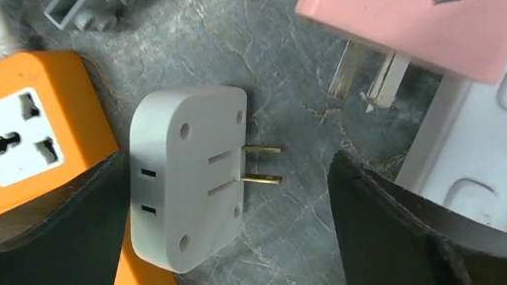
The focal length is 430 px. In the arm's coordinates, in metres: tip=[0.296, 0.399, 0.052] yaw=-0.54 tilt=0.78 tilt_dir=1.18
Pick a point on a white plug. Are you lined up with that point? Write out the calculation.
White plug: pixel (188, 123)
Where the gripper would land, going straight down: (236, 147)
Error right in the picture ≈ -0.012 m
Error up in the picture ≈ 0.014 m
Picture right, in the arm's axes = (cos(yaw), sin(yaw)) = (cos(-0.54), sin(-0.54)) = (0.858, -0.514)
Picture up, in the arm's axes = (-sin(yaw), cos(yaw)) = (0.514, 0.858)
Move = error right × picture right + error up × picture up = -0.012 × (0.858, -0.514) + 0.014 × (0.514, 0.858) = (-0.003, 0.018) m
Target = tip + move = (0.296, 0.399) + (-0.003, 0.018) = (0.293, 0.417) m
Length of the move = √((-0.003)² + 0.018²) = 0.018 m
Lined up (within 0.02 m)? 0.018 < 0.02, so yes
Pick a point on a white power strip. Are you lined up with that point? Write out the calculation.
White power strip: pixel (479, 164)
Where the gripper would land, going straight down: (236, 147)
Error right in the picture ≈ 0.085 m
Error up in the picture ≈ -0.002 m
Picture right, in the arm's axes = (cos(yaw), sin(yaw)) = (cos(-0.54), sin(-0.54)) = (0.858, -0.514)
Picture up, in the arm's axes = (-sin(yaw), cos(yaw)) = (0.514, 0.858)
Move = error right × picture right + error up × picture up = 0.085 × (0.858, -0.514) + (-0.002) × (0.514, 0.858) = (0.072, -0.045) m
Target = tip + move = (0.296, 0.399) + (0.072, -0.045) = (0.368, 0.354) m
Length of the move = √(0.072² + (-0.045)²) = 0.085 m
Lined up (within 0.02 m)? 0.085 ≥ 0.02, so no
